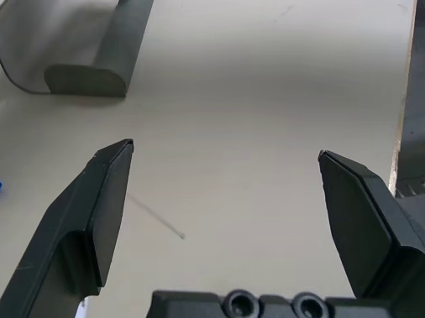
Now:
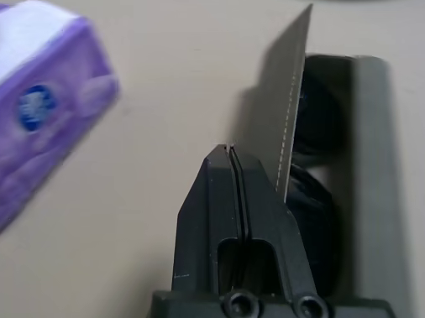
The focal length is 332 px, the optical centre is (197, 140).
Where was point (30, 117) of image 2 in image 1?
out of view
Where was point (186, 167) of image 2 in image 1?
hidden
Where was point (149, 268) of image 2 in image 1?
out of view
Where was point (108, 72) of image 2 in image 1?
out of view
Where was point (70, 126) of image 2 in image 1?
out of view
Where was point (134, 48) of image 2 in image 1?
out of view
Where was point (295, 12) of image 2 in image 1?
out of view
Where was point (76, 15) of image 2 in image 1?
out of view
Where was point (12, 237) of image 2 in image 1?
out of view
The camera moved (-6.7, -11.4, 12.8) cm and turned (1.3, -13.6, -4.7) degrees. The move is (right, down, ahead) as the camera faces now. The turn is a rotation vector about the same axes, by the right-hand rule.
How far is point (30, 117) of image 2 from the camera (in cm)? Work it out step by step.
In image 1: out of view, so can't triangulate
Estimated depth ~ 17.7 cm
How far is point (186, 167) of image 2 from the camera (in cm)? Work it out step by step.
In image 1: hidden, so can't triangulate
Estimated depth ~ 19.4 cm
